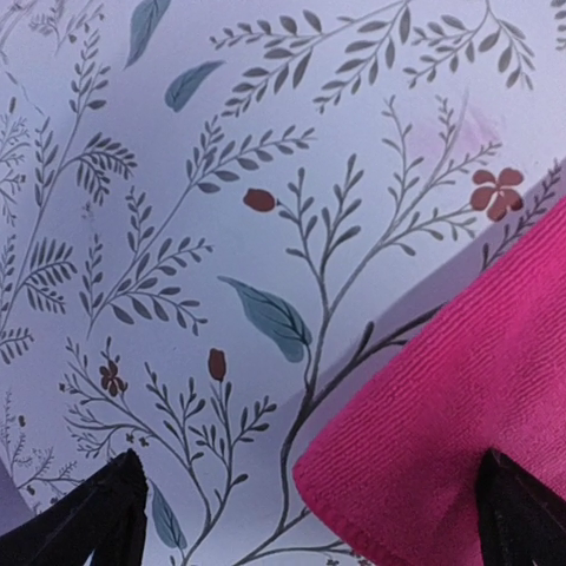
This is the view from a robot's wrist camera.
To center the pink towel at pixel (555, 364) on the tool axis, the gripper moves 0.06 m right and 0.03 m up.
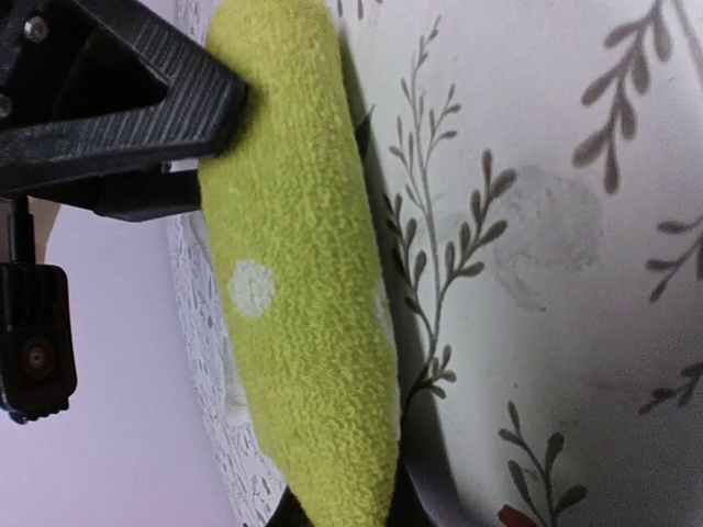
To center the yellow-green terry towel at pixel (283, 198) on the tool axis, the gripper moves 0.01 m left and 0.07 m up.
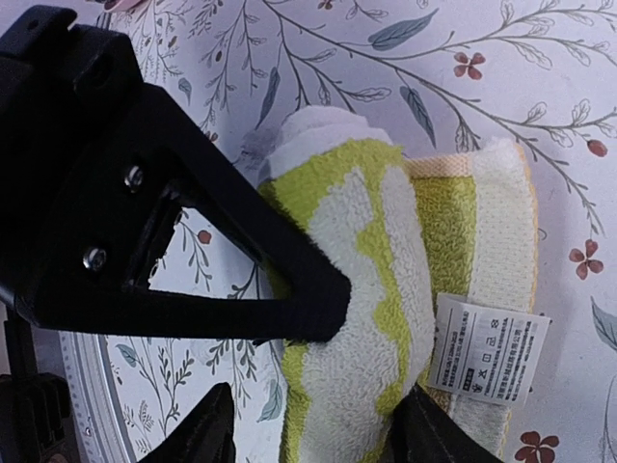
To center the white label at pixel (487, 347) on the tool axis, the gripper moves 0.05 m right and 0.02 m up.
